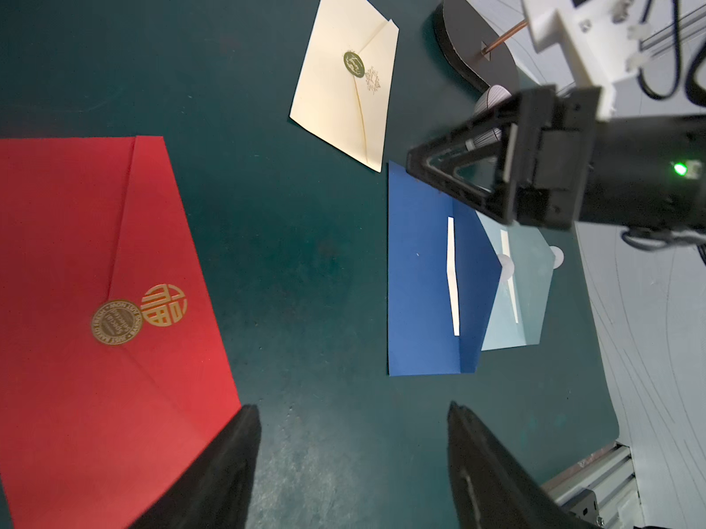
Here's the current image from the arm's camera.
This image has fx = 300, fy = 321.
Operator: Depth of pixel 694,358 from the viewer? Answer in inches.
Robot: 20.0 inches
Operator: The red envelope at 75,275 is how far from the camera? Answer in inches.
Robot: 6.9 inches
Operator: What's the range from the camera to pixel 107,205? Answer in inches.
Robot: 7.5 inches
Operator: Estimate the distance from the camera to pixel 217,483. Answer in inches.
Robot: 2.7 inches
